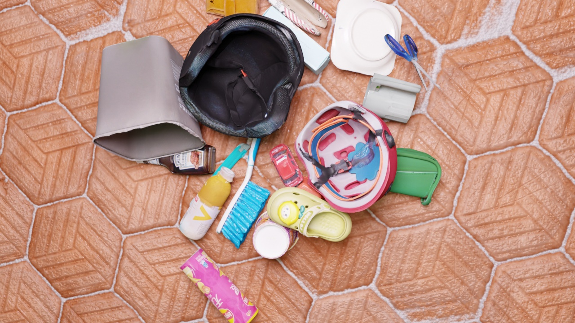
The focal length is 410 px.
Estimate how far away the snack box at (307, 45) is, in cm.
93.8
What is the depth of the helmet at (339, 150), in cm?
89.1
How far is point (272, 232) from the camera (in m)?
0.917
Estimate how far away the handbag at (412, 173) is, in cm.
93.9
